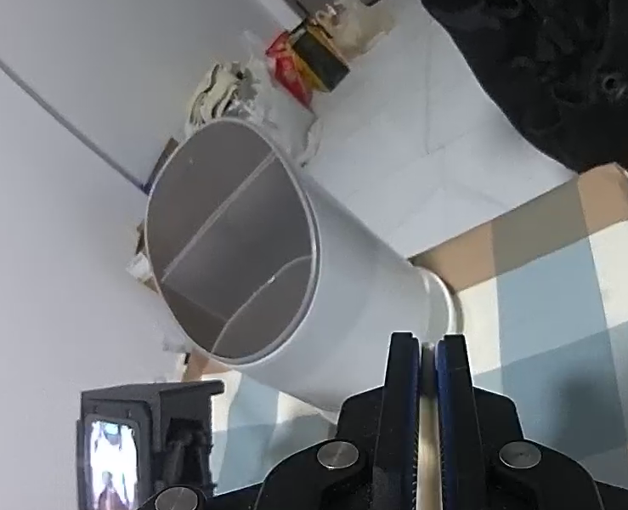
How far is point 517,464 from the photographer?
72mm

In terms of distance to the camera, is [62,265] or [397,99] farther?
[397,99]

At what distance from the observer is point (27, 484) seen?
36.87 inches

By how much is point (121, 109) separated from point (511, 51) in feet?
4.680

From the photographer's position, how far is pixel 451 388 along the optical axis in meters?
0.095

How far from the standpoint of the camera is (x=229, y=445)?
0.410 metres

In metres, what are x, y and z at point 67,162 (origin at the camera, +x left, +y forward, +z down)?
(0.690, 1.317, -0.233)

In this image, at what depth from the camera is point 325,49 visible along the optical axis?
1.883 metres

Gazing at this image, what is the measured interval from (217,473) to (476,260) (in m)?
0.268

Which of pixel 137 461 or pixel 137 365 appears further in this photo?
pixel 137 365

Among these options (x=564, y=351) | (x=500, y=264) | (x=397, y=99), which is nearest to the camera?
(x=564, y=351)

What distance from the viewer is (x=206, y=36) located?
1973 millimetres

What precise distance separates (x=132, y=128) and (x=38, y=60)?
1.234ft

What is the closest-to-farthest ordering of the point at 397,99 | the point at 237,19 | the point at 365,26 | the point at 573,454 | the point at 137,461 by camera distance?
the point at 137,461 → the point at 573,454 → the point at 397,99 → the point at 365,26 → the point at 237,19

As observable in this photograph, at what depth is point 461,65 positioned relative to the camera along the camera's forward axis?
1350 mm

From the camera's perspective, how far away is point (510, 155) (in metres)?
1.004

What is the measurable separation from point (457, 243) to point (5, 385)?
1065 millimetres

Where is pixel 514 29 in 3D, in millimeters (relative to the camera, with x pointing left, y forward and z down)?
(-143, 341, -167)

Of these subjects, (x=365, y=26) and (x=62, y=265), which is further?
(x=365, y=26)

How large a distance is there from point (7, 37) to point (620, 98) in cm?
156.0

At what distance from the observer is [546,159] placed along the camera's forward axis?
0.915 metres

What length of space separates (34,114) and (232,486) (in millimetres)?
1273

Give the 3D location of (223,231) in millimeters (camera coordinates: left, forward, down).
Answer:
(50, 288, -12)
